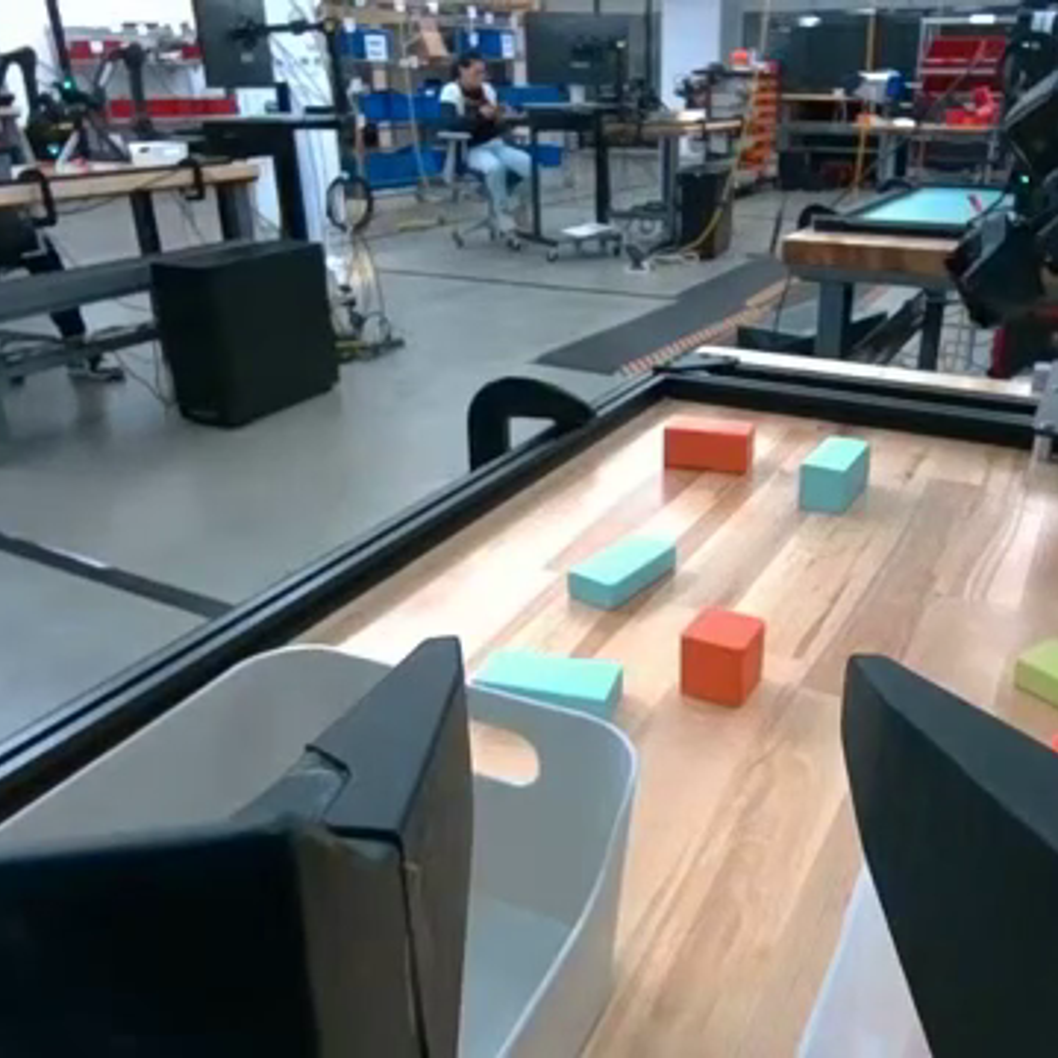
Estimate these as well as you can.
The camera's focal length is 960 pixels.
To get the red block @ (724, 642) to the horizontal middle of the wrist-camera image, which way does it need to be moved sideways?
Left

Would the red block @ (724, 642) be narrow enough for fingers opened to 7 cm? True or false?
True

